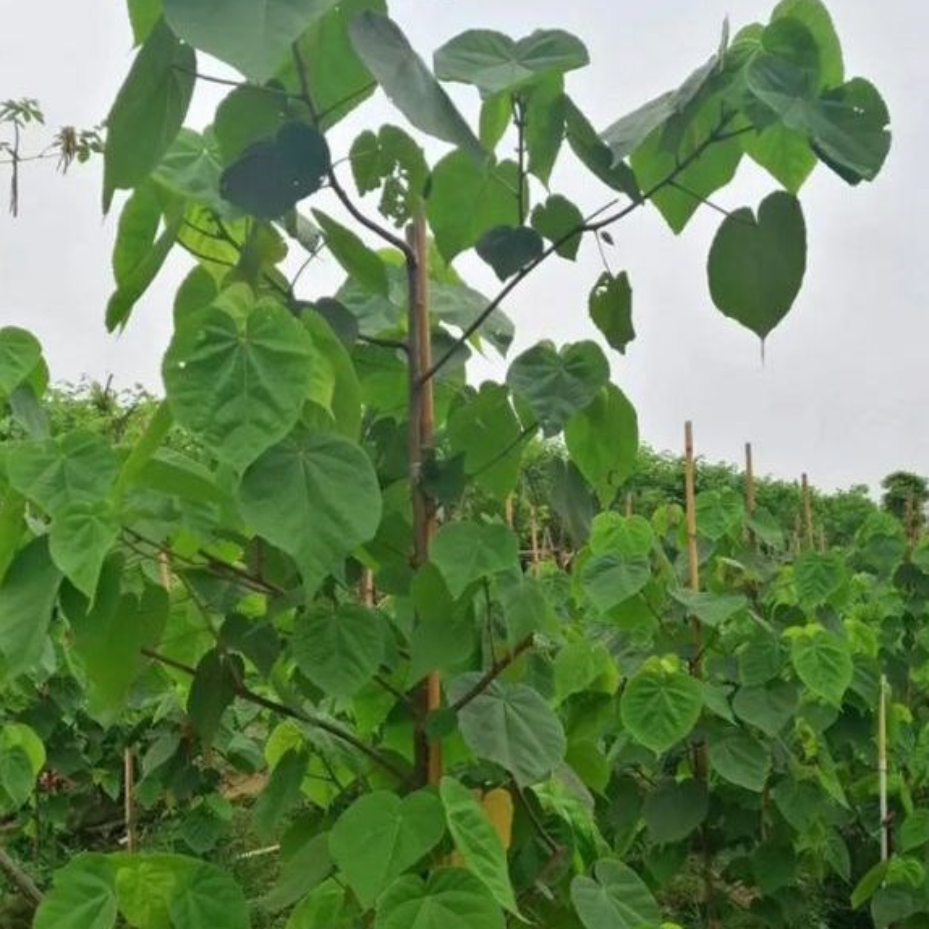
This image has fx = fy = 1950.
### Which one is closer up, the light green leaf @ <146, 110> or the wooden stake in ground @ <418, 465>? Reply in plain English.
Closer: the light green leaf

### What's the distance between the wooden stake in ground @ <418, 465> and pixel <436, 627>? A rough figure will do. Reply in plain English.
Somewhere around 0.3 m.

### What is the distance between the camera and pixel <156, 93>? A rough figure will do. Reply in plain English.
2.8 m, roughly.

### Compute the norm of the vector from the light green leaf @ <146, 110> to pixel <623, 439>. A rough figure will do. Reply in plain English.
It comes to 1.1 m.

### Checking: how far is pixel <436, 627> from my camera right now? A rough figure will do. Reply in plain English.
Somewhere near 3.3 m.

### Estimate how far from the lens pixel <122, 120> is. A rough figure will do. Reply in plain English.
Looks like 2.8 m.

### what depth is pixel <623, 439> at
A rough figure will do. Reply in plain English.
About 3.4 m from the camera.

